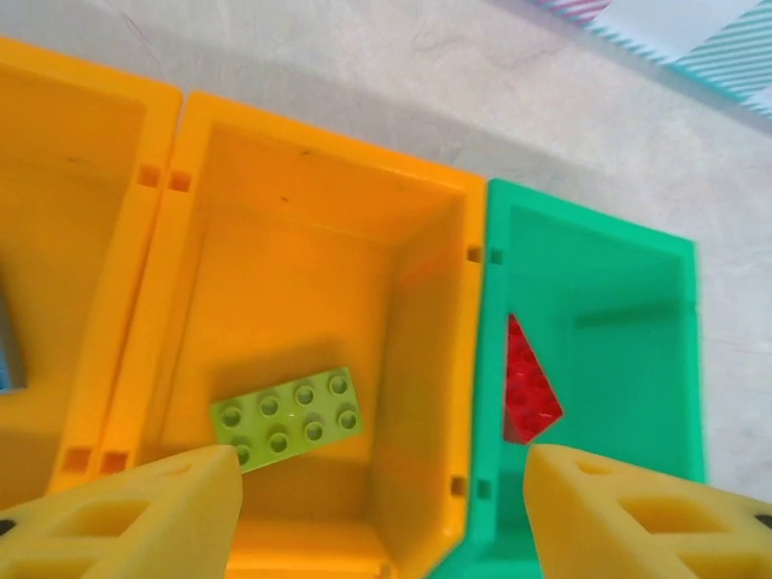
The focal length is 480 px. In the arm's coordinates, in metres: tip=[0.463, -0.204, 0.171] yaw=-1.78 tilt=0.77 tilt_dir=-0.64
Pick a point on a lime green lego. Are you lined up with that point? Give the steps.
Lime green lego: pixel (272, 425)
Going straight down, the gripper lands at: (274, 433)
Offset right in the picture: about -0.001 m
Offset up in the picture: about 0.004 m
Picture right, in the arm's axes = (cos(yaw), sin(yaw)) = (cos(-1.78), sin(-1.78)) = (-0.208, -0.978)
Picture up, in the arm's axes = (-sin(yaw), cos(yaw)) = (0.978, -0.208)
Move = offset right * picture right + offset up * picture up = -0.001 * (-0.208, -0.978) + 0.004 * (0.978, -0.208) = (0.004, 0.000) m
Goal = tip + move = (0.463, -0.204) + (0.004, 0.000) = (0.467, -0.204) m
Distance to move = sqrt(0.004^2 + 0.000^2) = 0.004 m
Lined up (within 0.02 m)? 0.004 < 0.02, so yes
